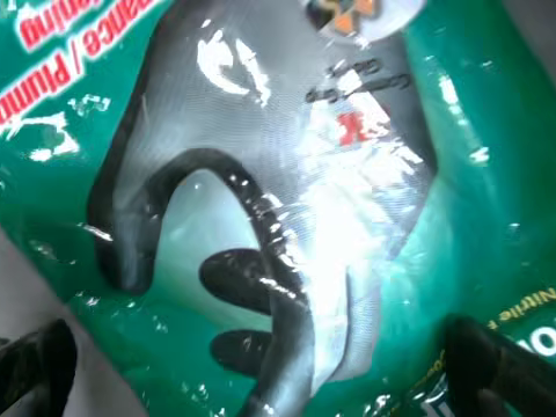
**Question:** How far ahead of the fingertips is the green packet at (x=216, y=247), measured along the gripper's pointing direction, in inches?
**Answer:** About 0.5 in.

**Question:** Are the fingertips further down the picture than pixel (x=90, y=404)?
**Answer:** No.

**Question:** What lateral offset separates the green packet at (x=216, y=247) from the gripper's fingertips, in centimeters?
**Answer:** 1.1 cm left.

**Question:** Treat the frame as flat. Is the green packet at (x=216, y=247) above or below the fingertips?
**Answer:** Above.

